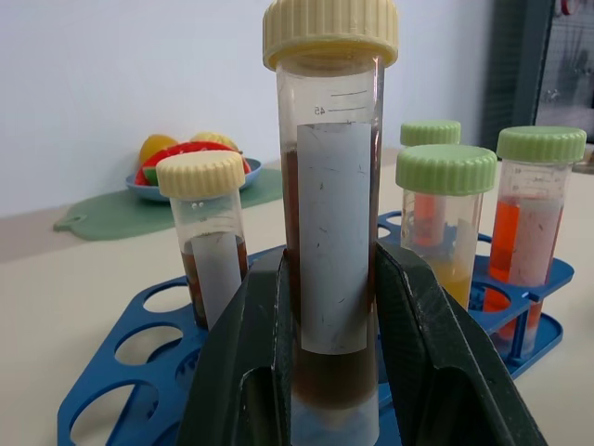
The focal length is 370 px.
Find the distance between the brown-filled test tube located at <329, 233> and the camera. Measure in cm. Answer in JSON. Answer: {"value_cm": 8.6}
Which one is less deep in the scene, point <432, 190> or point <391, 56>? Answer in JSON. Answer: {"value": "point <391, 56>"}
In this picture, how far from the camera is point <408, 253> (cm)? Answer in JSON. Answer: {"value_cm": 8.8}
Tell me if point <557, 140> is farther away than point <405, 330>. Answer in JSON. Answer: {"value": true}
distance the brown-filled test tube located at <329, 233> and point <405, 330>
Measure in cm. Answer in JSON. Answer: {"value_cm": 2.8}
Find the real distance, not the image one, between point <432, 190> and point <336, 369>. Measure in cm. Answer in JSON. Answer: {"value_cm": 7.2}
